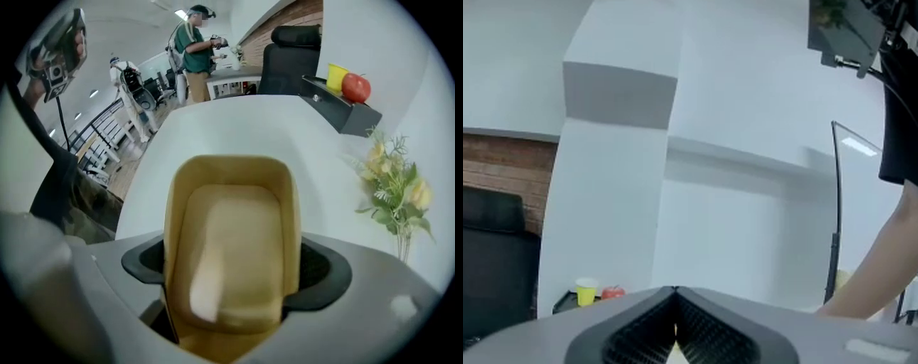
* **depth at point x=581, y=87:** 23.0 inches
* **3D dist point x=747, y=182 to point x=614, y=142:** 26.8 inches
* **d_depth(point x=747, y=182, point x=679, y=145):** 5.9 inches
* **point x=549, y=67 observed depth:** 27.8 inches
